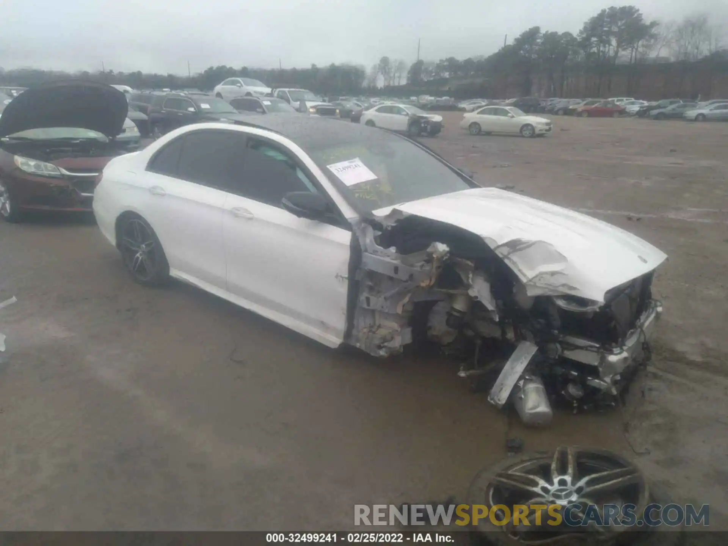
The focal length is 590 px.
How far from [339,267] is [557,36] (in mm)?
77463

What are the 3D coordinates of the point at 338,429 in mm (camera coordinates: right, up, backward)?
(-152, -924, -3480)

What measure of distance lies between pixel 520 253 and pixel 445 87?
78.8 metres

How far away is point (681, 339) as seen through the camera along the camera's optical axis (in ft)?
15.4

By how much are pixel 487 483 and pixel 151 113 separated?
1920 cm

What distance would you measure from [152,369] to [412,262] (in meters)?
2.00

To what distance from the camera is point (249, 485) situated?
3004 millimetres

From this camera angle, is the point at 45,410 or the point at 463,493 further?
the point at 45,410

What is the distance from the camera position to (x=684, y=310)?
526 centimetres

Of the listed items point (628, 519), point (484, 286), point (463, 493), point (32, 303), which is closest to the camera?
point (628, 519)

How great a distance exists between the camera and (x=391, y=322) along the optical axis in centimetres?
380

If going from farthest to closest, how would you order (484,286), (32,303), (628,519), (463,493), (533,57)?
(533,57) > (32,303) > (484,286) > (463,493) > (628,519)

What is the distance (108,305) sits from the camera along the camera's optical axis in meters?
5.21

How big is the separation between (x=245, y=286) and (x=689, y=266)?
16.3 ft

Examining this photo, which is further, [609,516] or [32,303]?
[32,303]

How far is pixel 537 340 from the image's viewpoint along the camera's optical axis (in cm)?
352

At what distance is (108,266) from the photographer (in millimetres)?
6289

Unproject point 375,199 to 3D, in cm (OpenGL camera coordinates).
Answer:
(9, 53, -421)

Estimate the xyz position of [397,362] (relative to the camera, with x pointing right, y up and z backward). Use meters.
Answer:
(0.24, -0.65, -4.27)

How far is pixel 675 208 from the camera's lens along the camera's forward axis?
991cm

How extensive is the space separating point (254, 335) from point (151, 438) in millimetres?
1449

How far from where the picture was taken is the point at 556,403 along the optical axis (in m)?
3.72
